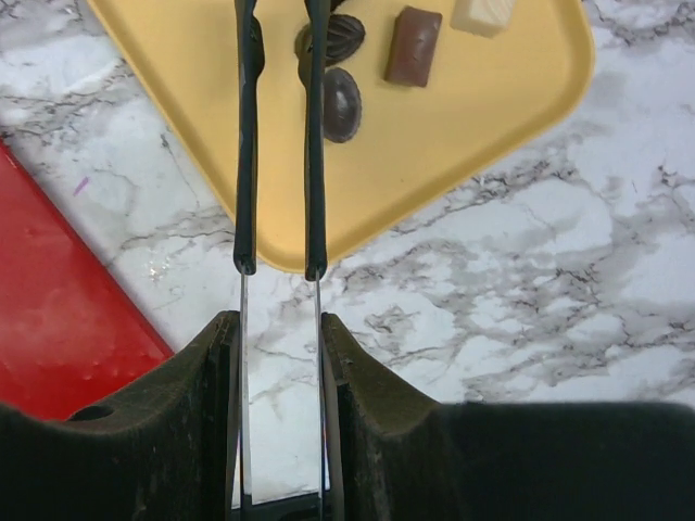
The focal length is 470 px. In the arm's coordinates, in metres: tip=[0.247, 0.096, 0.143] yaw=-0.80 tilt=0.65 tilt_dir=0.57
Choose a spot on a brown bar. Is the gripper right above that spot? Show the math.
Brown bar: pixel (421, 49)
Going straight down, the gripper lands at: (258, 246)
Offset right in the picture ≈ 0.085 m
Offset up in the picture ≈ 0.103 m
Picture right, in the arm's axes = (cos(yaw), sin(yaw)) = (cos(-0.80), sin(-0.80)) = (0.697, -0.717)
Picture up, in the arm's axes = (-sin(yaw), cos(yaw)) = (0.717, 0.697)
Move = offset right × picture right + offset up × picture up = 0.085 × (0.697, -0.717) + 0.103 × (0.717, 0.697) = (0.133, 0.011) m
Target = tip + move = (0.247, 0.096) + (0.133, 0.011) = (0.380, 0.107) m
Distance to move = √(0.133² + 0.011²) = 0.133 m
Lined up (within 0.02 m)? 0.133 ≥ 0.02, so no
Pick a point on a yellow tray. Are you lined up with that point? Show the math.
Yellow tray: pixel (440, 129)
Going straight down, the gripper lands at: (258, 246)
Offset right in the picture ≈ 0.106 m
Offset up in the picture ≈ 0.064 m
Picture right, in the arm's axes = (cos(yaw), sin(yaw)) = (cos(-0.80), sin(-0.80)) = (0.697, -0.717)
Picture up, in the arm's axes = (-sin(yaw), cos(yaw)) = (0.717, 0.697)
Move = offset right × picture right + offset up × picture up = 0.106 × (0.697, -0.717) + 0.064 × (0.717, 0.697) = (0.120, -0.031) m
Target = tip + move = (0.247, 0.096) + (0.120, -0.031) = (0.367, 0.065) m
Distance to move = √(0.120² + (-0.031)²) = 0.124 m
Lined up (within 0.02 m)? 0.124 ≥ 0.02, so no
